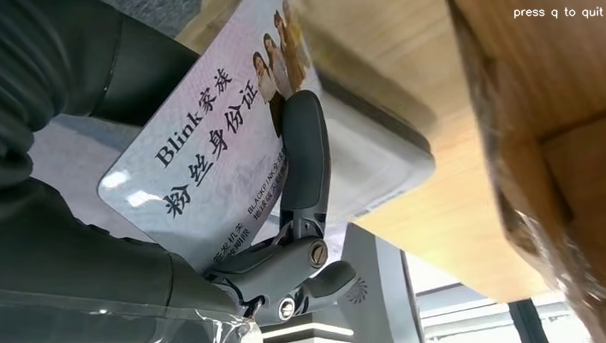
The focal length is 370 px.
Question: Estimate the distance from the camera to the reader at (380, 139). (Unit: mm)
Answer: 182 mm.

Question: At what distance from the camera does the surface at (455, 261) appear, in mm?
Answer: 400 mm.

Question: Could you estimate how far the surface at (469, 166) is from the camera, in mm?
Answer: 243 mm.

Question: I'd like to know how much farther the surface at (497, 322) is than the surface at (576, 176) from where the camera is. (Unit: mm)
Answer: 3279 mm.

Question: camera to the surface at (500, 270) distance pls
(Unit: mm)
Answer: 446 mm.

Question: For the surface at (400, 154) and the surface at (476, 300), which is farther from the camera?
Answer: The surface at (476, 300).

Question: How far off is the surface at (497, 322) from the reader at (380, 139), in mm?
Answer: 3910 mm.

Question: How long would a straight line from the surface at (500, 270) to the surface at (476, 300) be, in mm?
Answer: 3130 mm.

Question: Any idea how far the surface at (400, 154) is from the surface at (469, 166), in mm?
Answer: 81 mm.

